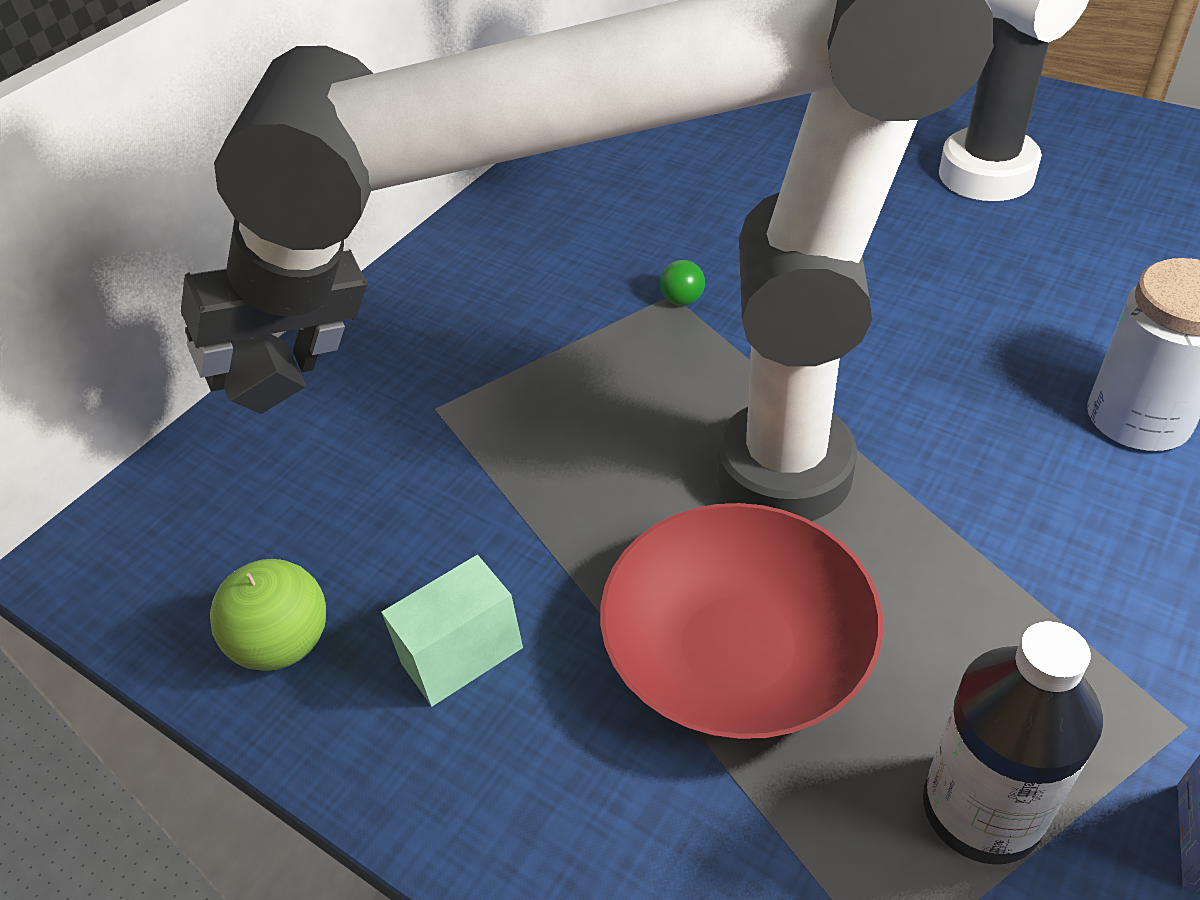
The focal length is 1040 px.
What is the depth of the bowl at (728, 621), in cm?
64.8
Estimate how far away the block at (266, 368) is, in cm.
71.7
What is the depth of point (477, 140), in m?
0.54
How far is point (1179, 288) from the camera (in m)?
0.71
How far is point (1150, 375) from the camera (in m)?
0.73
